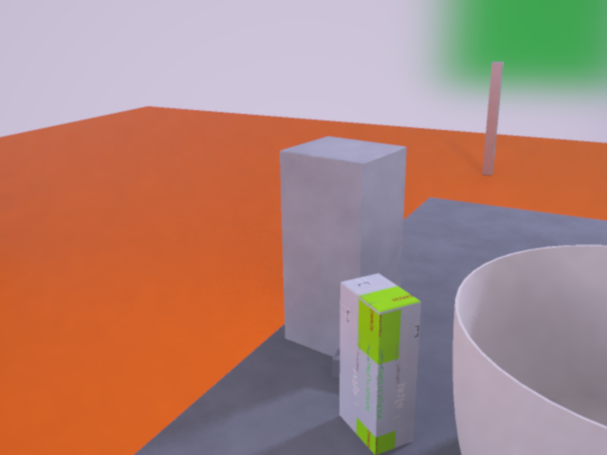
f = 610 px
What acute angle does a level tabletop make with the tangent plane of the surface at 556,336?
approximately 81°
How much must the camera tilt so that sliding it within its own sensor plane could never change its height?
approximately 70°
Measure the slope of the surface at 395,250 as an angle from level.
approximately 90°
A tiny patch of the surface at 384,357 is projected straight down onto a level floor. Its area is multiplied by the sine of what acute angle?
approximately 0°
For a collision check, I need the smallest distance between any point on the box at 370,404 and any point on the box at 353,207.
approximately 46mm
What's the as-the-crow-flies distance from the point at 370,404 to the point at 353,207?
approximately 133mm
